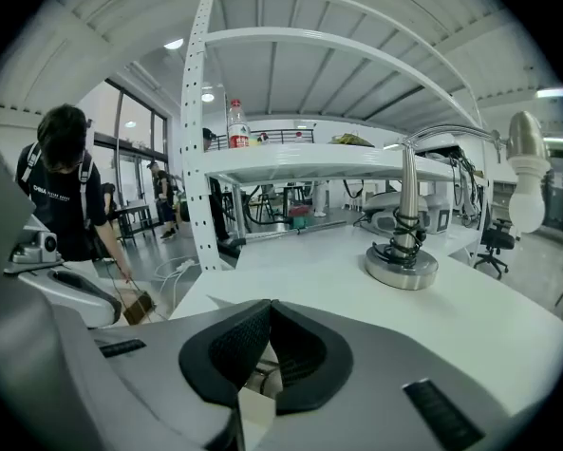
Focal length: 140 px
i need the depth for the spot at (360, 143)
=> It's 65.7 centimeters away.
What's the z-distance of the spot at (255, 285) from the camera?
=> It's about 24.7 centimeters away.
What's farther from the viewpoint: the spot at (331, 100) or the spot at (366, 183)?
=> The spot at (366, 183) sits farther back.
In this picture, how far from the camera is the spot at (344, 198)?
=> Approximately 417.6 centimeters.
